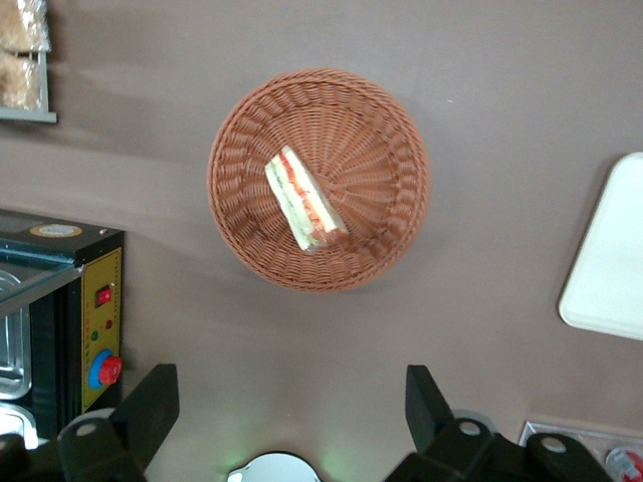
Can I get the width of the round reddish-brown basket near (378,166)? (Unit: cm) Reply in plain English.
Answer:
The estimated width of the round reddish-brown basket near (378,166) is 29.2cm.
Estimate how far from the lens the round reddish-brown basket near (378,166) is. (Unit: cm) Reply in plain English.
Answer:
The round reddish-brown basket near (378,166) appears at a camera distance of 54.3cm.
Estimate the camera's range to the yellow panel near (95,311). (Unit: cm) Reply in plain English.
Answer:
Seen from the camera, the yellow panel near (95,311) lies at a depth of 54.4cm.
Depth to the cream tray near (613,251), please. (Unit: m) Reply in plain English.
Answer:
The cream tray near (613,251) lies at roughly 0.566m from the camera.
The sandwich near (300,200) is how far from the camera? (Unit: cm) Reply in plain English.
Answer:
The camera sees the sandwich near (300,200) at a depth of 48.3cm.
